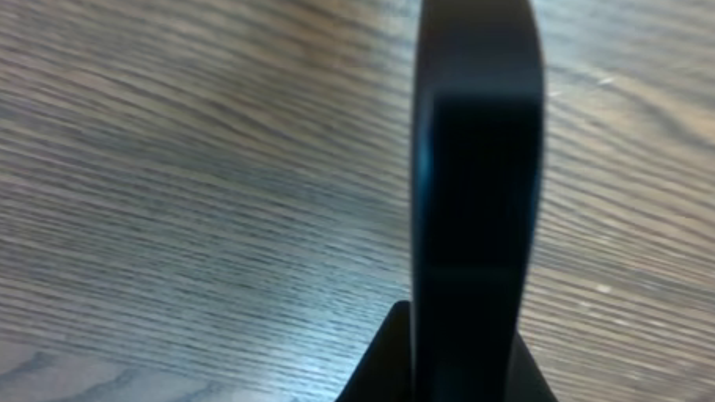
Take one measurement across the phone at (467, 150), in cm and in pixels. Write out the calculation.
True span ~ 1.2 cm
Edges: (412, 150), (541, 150)
Apparent span = 541 - 412 = 129 px
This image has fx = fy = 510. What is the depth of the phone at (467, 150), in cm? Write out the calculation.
Depth = focal length * true span / apparent span = 510 * 1.2 / 129 = 4.7 cm
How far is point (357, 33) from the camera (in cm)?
17.6
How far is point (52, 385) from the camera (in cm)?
19.0
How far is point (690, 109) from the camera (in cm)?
20.1
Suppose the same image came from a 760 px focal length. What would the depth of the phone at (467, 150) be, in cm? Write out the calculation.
Depth = focal length * true span / apparent span = 760 * 1.2 / 129 = 7.1 cm
